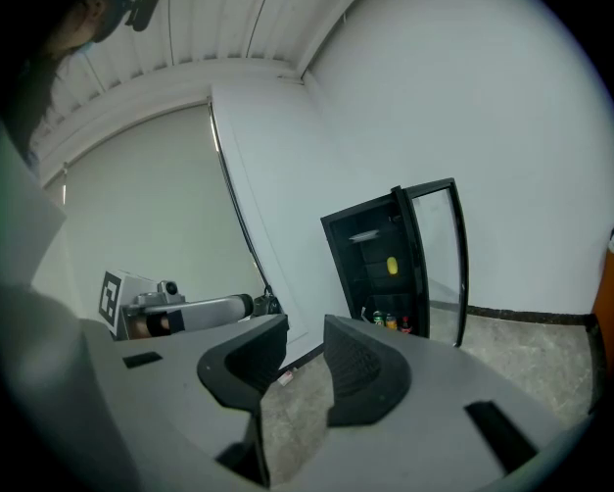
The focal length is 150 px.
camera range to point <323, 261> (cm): 118.5
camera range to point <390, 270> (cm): 68.8
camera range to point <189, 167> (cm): 97.5
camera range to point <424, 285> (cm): 47.5
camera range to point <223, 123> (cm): 88.9
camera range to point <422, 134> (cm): 69.0
